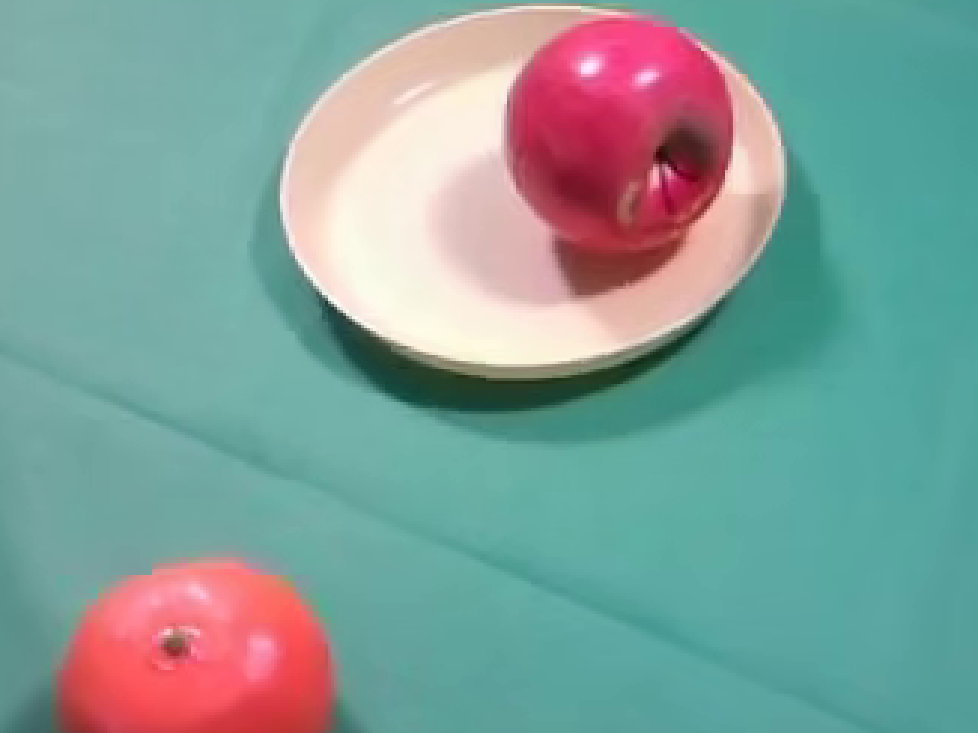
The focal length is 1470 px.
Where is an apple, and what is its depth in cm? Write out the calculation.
Pixel: (615, 132)
Edge pixels: (620, 16), (620, 254)
Apparent size = 254 - 16 = 238 px
Physical size ~ 7.8 cm
Depth = focal length * physical size / apparent size = 1470 * 7.8 / 238 = 48.2 cm
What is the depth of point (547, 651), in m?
0.459
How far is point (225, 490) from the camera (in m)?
0.493
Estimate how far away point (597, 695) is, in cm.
45.0
